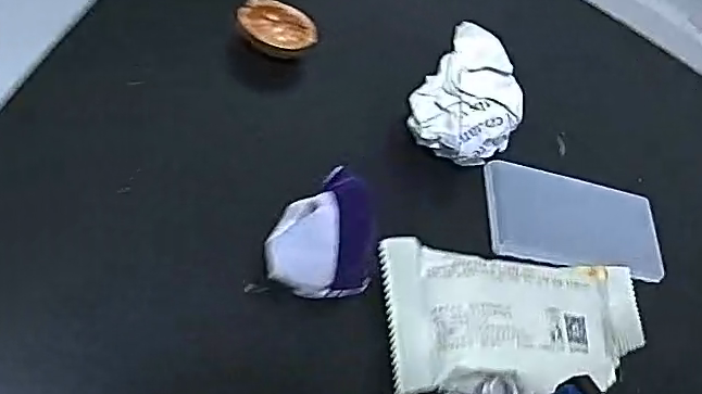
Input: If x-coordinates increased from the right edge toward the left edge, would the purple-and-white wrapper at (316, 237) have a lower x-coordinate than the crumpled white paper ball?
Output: no
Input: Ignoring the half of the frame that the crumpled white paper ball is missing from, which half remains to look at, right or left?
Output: right
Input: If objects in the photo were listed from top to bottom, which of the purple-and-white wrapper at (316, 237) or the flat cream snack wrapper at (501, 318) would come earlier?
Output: the purple-and-white wrapper
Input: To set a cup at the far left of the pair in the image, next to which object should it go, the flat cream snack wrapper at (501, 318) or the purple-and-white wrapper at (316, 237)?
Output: the purple-and-white wrapper
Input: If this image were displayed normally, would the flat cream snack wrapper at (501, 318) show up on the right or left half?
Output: right
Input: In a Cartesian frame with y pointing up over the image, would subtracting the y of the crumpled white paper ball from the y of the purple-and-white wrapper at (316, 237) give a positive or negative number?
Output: negative
